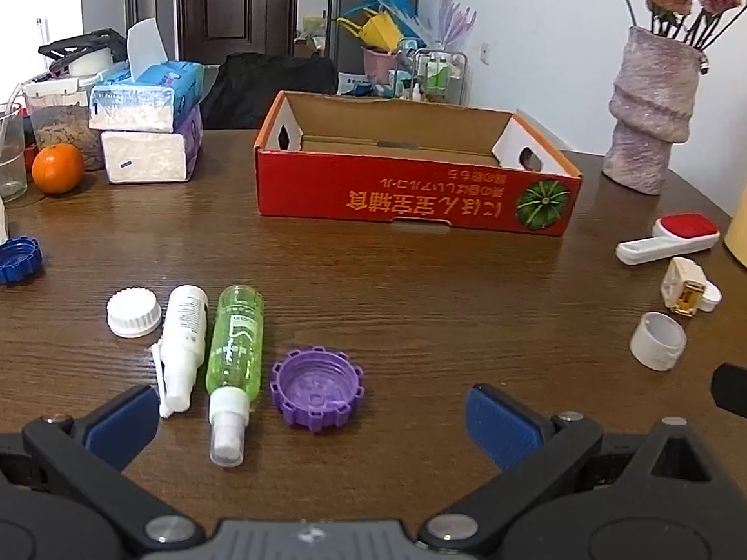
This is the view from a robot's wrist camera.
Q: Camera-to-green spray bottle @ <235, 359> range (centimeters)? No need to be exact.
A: 27
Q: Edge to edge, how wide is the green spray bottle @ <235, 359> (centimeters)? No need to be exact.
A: 3
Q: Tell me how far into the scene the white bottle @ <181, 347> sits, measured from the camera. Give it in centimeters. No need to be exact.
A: 29
